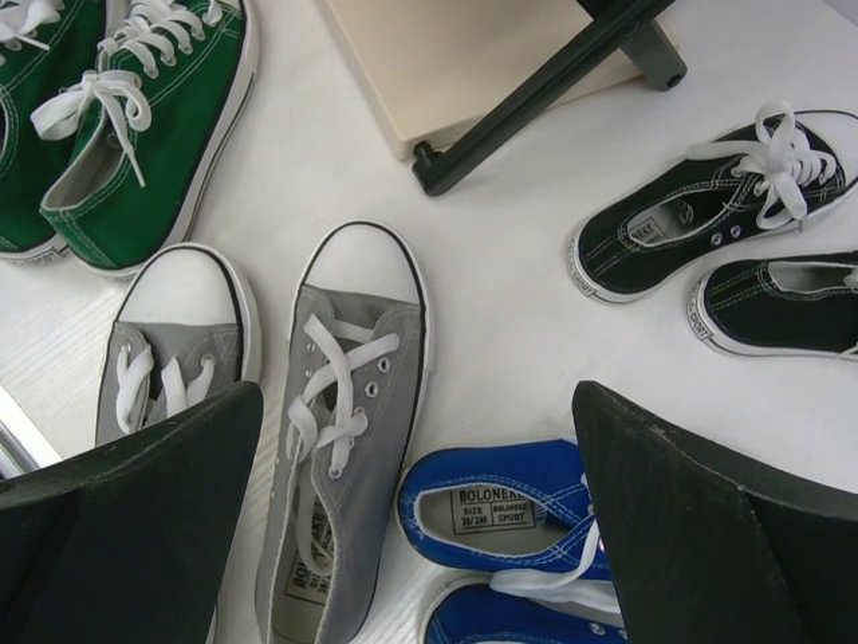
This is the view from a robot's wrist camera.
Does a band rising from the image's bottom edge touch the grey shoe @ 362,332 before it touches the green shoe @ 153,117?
yes
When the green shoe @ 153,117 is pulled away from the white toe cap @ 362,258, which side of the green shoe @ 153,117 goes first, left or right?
left
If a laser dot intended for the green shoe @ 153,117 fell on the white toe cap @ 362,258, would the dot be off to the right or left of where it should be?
right
